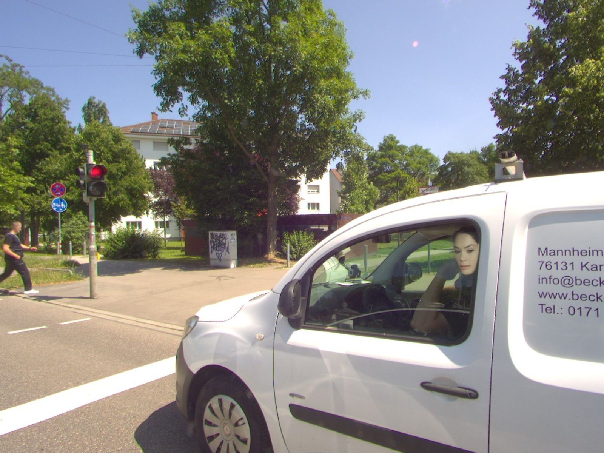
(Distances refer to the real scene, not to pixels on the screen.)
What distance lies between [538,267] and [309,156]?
49.3 ft

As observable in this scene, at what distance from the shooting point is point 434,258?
1702 millimetres

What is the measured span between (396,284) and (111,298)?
7574 millimetres

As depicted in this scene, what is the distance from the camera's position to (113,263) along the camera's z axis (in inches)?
666

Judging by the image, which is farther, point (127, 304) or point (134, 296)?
point (134, 296)

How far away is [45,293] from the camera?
9.67m

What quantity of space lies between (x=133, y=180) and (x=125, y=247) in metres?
12.0

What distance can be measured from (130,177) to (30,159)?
10691mm

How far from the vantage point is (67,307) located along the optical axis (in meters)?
8.04

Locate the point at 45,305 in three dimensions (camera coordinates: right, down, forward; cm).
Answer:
(-557, 166, 824)

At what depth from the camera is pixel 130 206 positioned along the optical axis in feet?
96.5

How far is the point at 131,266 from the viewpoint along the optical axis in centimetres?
1546

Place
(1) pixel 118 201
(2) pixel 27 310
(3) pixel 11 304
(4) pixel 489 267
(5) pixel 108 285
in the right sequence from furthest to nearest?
(1) pixel 118 201 > (5) pixel 108 285 > (3) pixel 11 304 > (2) pixel 27 310 > (4) pixel 489 267

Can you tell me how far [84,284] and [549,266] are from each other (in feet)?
38.9

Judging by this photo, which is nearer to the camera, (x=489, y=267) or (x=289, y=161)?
(x=489, y=267)

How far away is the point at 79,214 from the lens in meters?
26.5

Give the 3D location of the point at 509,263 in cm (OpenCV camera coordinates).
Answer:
(83, 14, 145)

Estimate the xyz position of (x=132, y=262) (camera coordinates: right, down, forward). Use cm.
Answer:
(-766, 159, 1708)

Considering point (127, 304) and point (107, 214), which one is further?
point (107, 214)

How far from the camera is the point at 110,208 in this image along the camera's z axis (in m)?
31.8

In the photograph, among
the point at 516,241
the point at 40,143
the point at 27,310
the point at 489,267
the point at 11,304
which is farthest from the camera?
the point at 40,143

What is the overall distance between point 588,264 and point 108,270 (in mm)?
15073

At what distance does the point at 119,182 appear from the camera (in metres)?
29.7
